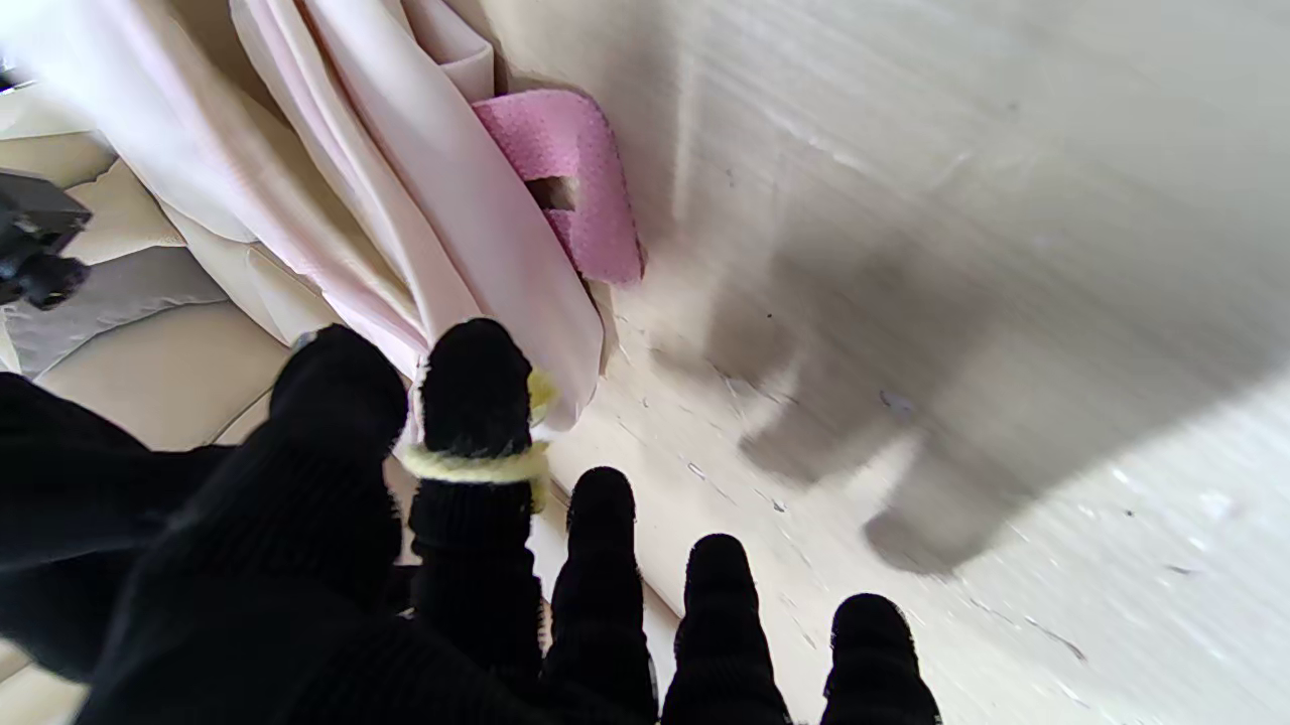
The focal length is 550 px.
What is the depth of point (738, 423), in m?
0.177
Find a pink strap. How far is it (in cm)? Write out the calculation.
Pixel: (583, 177)
Endpoints: (525, 91), (643, 273)
Apparent size = sqrt((643 - 525)**2 + (273 - 91)**2) = 217 px
Physical size ~ 5.8 cm
Distance = focal length * physical size / apparent size = 550 * 5.8 / 217 = 14.7 cm
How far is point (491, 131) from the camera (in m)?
0.149
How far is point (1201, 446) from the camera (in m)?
0.075
